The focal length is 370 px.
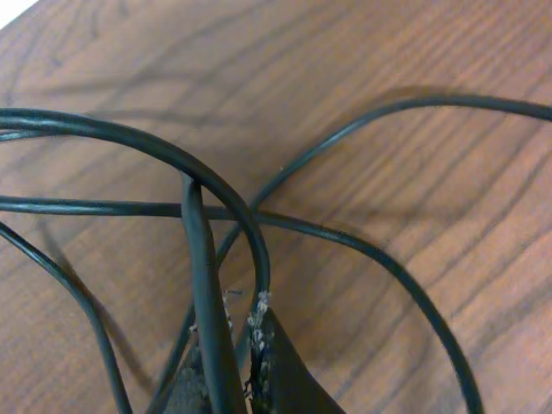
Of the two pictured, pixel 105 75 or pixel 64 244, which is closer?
pixel 64 244

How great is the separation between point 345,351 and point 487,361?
4.9 cm

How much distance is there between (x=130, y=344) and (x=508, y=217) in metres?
0.162

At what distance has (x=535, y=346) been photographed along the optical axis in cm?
14.1

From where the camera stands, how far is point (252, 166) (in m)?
0.174

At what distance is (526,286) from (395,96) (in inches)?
3.72

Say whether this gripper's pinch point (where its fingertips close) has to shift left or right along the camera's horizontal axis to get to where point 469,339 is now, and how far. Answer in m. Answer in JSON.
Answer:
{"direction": "right", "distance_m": 0.080}

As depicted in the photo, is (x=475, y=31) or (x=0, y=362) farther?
(x=475, y=31)

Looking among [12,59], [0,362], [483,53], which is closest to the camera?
[0,362]

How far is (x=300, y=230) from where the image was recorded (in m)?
0.160

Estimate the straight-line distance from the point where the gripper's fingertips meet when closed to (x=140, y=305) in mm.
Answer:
80

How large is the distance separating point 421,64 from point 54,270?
0.647 ft

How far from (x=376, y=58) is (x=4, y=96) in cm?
20.8

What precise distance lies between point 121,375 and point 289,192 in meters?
0.105

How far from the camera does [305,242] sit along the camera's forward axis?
0.523 feet

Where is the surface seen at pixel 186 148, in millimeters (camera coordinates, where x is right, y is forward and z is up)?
(-44, 180, 29)

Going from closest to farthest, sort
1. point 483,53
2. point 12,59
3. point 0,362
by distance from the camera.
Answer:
point 0,362
point 483,53
point 12,59

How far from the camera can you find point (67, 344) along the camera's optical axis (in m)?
0.154

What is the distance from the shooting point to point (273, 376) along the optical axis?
0.211 feet

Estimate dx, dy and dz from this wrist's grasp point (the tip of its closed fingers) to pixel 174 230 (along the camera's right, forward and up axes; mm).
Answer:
(-37, 73, 24)

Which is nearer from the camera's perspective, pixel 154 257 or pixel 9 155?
pixel 154 257

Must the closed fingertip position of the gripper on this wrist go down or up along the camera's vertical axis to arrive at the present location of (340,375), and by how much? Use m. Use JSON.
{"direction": "down", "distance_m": 0.029}

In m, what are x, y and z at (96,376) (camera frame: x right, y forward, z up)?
(-0.076, 0.149, -0.071)

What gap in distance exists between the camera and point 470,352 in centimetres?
14.2

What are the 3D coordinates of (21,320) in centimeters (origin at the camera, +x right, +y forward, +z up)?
(-11.7, 15.9, -5.2)

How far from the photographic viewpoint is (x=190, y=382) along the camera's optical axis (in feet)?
0.204

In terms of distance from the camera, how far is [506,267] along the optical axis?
151 mm
